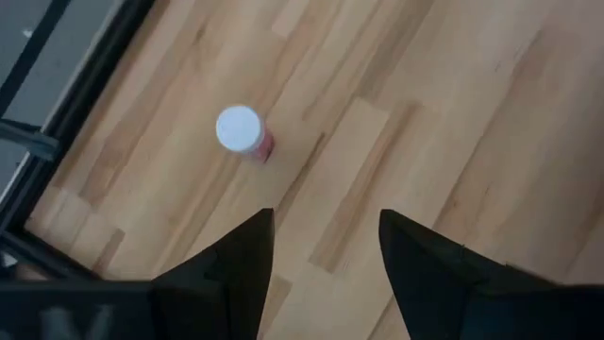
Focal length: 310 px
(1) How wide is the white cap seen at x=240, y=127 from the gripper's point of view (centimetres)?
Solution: About 3.9 centimetres.
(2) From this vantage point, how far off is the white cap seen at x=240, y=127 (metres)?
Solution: About 0.254 metres.
